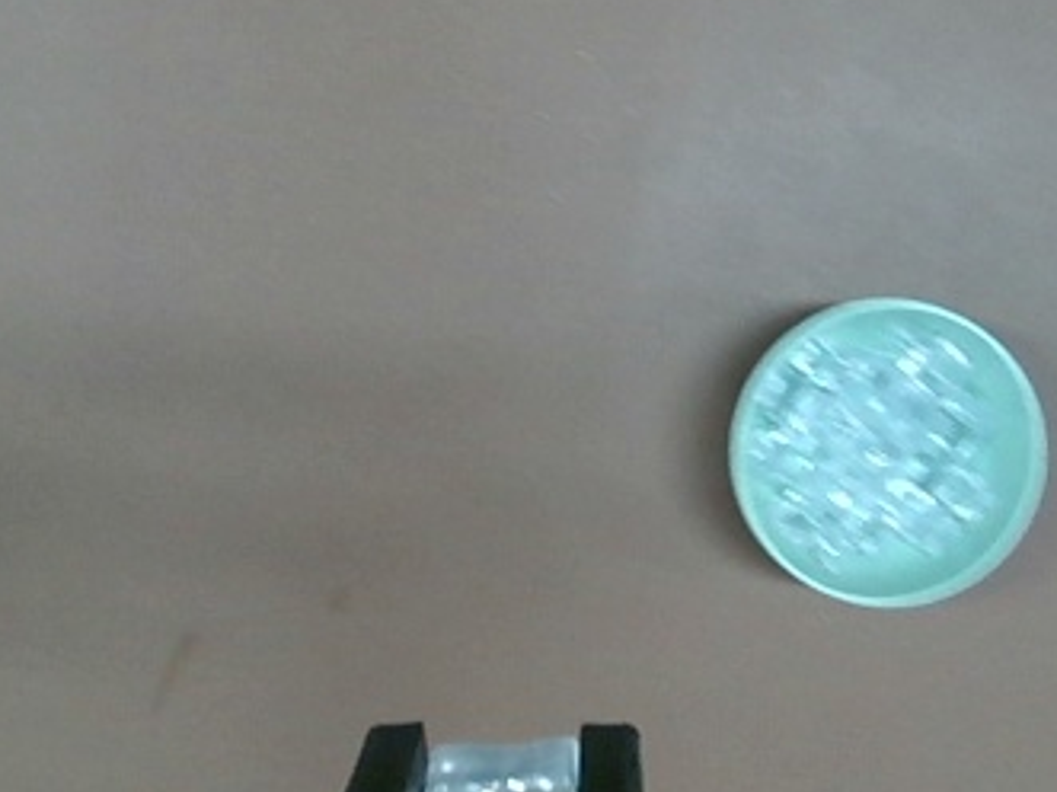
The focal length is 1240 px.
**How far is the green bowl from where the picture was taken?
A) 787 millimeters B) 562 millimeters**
B

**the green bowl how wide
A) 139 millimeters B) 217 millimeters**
A

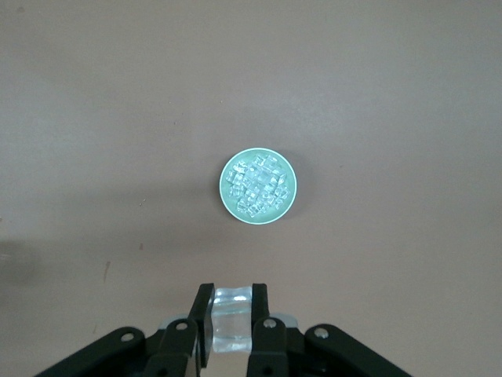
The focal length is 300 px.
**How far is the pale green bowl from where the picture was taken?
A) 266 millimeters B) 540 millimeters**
B

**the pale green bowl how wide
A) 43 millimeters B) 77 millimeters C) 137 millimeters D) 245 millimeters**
C

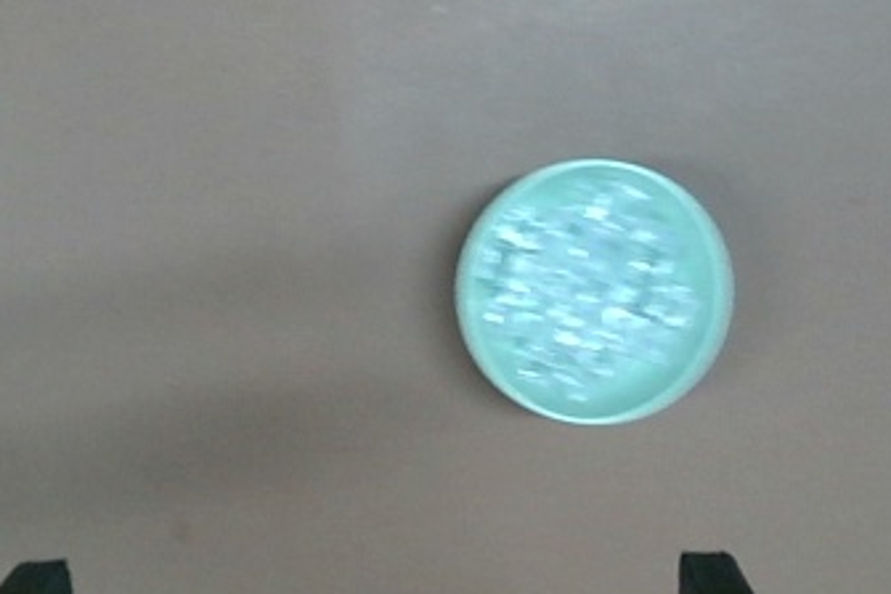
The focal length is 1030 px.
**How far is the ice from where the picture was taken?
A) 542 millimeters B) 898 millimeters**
A

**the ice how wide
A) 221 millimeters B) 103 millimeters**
B

